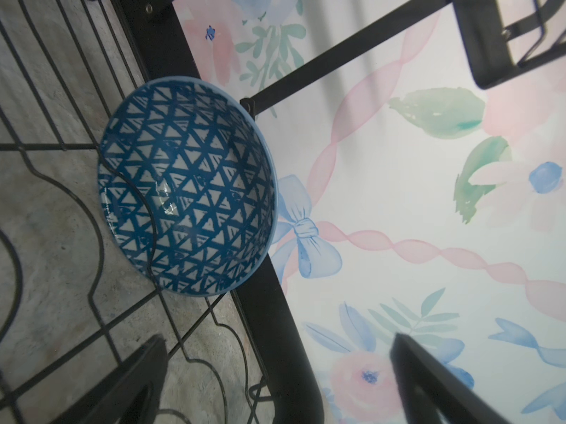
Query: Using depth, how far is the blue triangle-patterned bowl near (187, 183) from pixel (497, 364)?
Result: 440 millimetres
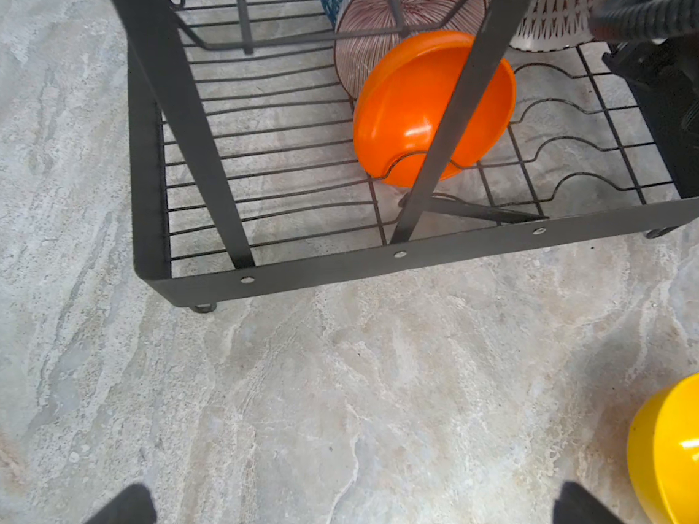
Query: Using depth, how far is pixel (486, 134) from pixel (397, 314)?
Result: 140 millimetres
